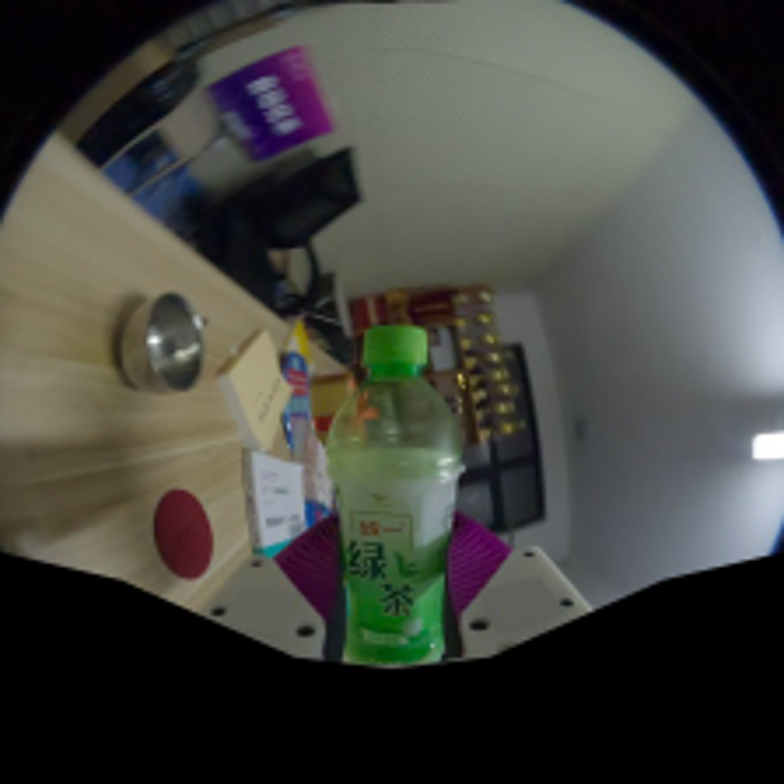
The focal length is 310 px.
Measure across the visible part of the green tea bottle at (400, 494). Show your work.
Physical size ≈ 4.3 cm
Opposite edges: (338, 500), (457, 490)
Size in pixels = √((457 − 338)² + (500 − 490)²) = 119 px
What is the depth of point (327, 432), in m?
0.753
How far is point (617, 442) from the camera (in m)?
2.307
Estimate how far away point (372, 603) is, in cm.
9.9
